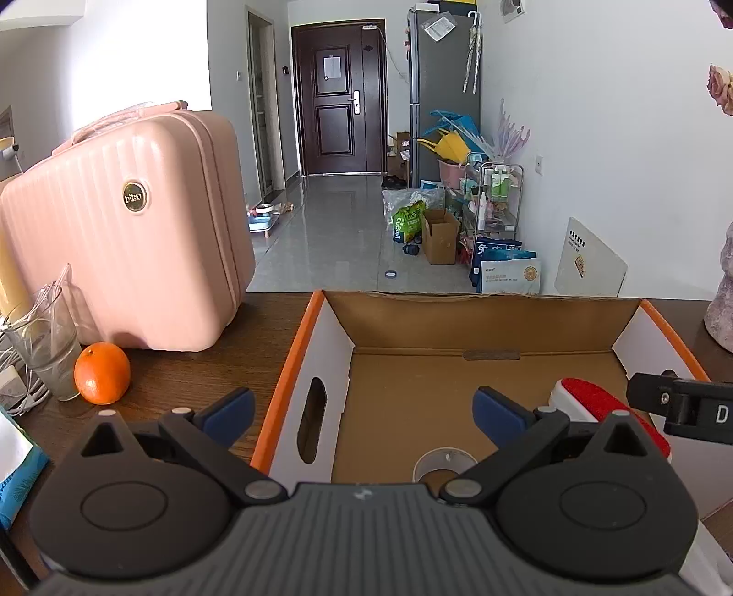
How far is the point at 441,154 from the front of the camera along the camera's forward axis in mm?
2281

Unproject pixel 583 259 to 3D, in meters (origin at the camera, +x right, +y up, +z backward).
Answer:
(0.808, 0.170, -1.073)

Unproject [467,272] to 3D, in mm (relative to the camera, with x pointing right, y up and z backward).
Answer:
(616, 199, -1987)

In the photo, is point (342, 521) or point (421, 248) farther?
point (421, 248)

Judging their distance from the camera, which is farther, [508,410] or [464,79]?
[464,79]

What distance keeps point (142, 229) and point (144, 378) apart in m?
0.156

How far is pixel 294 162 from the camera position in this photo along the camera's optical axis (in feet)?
13.579

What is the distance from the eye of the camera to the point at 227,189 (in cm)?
30.5

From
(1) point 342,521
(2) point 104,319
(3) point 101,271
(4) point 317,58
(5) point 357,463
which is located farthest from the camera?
(4) point 317,58

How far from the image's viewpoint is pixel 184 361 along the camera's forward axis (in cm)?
31.9

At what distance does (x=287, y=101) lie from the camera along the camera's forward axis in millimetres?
3559

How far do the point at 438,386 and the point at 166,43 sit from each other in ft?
9.347

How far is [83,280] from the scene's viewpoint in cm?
26.4

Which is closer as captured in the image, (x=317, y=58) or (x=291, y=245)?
(x=291, y=245)

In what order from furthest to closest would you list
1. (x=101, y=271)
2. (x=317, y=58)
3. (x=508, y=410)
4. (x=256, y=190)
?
1. (x=317, y=58)
2. (x=256, y=190)
3. (x=101, y=271)
4. (x=508, y=410)

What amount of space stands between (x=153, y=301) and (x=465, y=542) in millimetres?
320

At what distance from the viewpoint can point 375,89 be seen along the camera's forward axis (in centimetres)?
367.2

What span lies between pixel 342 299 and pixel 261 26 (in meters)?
3.915

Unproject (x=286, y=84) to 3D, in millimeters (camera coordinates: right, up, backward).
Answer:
(-946, 2672, -3437)

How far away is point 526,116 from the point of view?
4.877 feet

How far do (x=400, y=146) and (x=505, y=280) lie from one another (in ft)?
8.695

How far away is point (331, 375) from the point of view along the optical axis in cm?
26.4

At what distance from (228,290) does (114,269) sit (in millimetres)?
119
